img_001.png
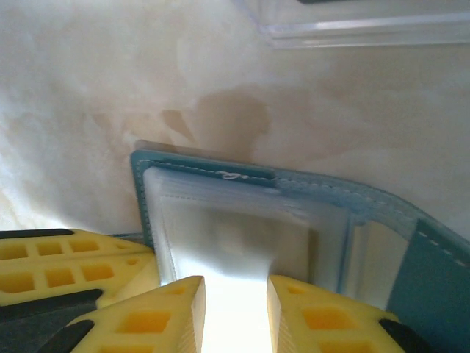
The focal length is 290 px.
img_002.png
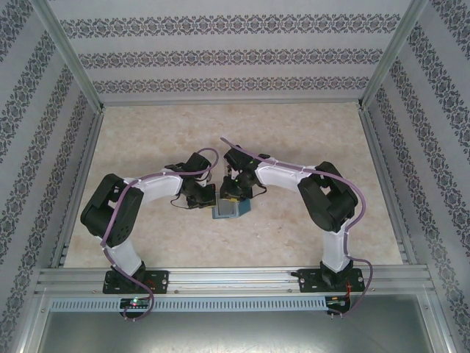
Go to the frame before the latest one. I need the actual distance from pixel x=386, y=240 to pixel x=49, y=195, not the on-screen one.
0.165 metres.
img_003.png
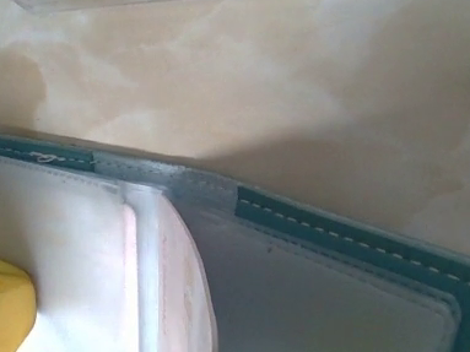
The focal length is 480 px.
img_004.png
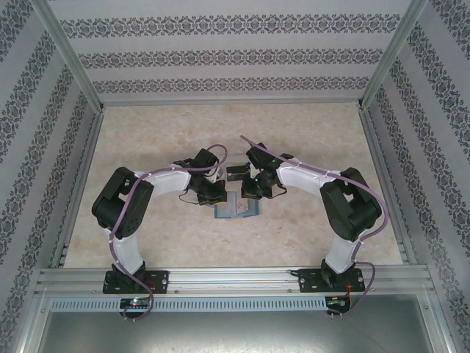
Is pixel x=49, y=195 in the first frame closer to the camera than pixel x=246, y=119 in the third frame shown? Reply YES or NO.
NO.
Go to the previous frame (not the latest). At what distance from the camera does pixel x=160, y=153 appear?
0.114 metres.
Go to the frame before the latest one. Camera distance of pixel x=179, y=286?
0.110 metres.
